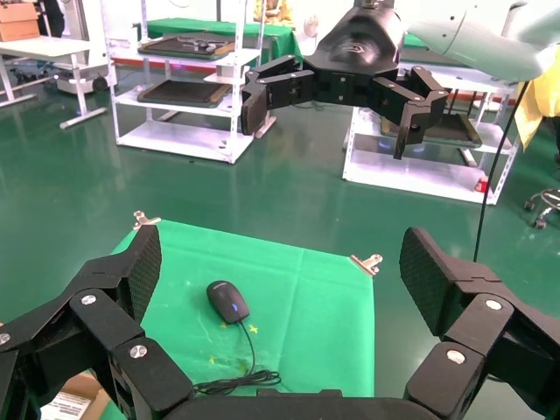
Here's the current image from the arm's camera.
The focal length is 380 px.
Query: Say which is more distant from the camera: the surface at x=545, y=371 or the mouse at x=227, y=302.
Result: The mouse at x=227, y=302 is the farther one.
